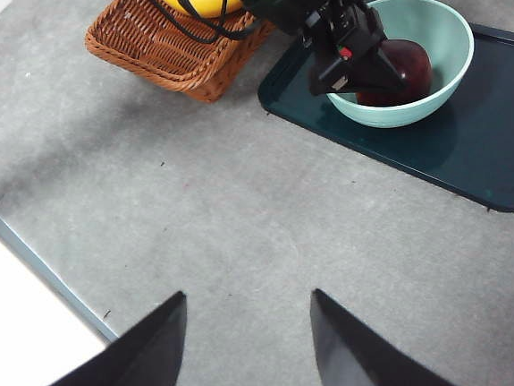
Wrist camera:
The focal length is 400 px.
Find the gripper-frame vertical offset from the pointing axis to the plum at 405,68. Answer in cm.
5.8 cm up
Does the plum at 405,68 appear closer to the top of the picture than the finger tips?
Yes
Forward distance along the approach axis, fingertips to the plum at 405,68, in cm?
Around 23.0 cm
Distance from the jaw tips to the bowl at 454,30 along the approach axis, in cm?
Around 25.0 cm
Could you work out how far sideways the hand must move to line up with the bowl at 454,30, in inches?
6.6 in right
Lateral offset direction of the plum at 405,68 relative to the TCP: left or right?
Right
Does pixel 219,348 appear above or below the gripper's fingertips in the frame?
Below
